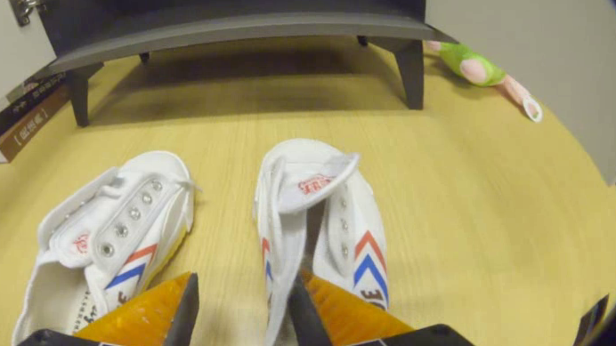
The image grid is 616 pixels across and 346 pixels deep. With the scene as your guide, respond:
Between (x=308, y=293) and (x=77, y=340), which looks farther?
(x=308, y=293)

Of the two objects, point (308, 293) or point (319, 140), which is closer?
point (308, 293)

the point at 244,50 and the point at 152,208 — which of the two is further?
the point at 244,50

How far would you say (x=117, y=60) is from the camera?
1.622ft

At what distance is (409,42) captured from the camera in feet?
0.908

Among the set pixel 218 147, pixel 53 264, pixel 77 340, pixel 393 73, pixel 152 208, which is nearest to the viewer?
pixel 77 340

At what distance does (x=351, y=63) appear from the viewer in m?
0.429

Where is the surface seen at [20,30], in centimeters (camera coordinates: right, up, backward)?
(-29.8, 18.5, -14.6)

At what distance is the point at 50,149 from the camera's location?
26.7cm

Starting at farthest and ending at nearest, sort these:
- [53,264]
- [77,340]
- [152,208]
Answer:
[152,208] > [53,264] > [77,340]

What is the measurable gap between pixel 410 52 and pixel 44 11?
0.451m

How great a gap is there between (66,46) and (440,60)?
623 millimetres

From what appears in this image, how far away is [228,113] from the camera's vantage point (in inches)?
12.65

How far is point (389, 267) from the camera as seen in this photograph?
0.626 ft

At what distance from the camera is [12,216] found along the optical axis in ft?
0.603

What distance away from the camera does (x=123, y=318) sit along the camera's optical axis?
8.2cm

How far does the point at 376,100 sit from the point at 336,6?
0.141 metres

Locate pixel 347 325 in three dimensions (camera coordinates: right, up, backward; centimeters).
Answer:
(2.0, -6.7, -9.7)

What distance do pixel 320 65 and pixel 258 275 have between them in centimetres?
36.2

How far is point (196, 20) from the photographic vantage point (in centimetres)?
26.1

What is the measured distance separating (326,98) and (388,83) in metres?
0.110

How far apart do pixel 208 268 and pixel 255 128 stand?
6.99 inches

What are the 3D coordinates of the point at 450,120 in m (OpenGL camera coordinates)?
(0.187, 0.071, -0.325)
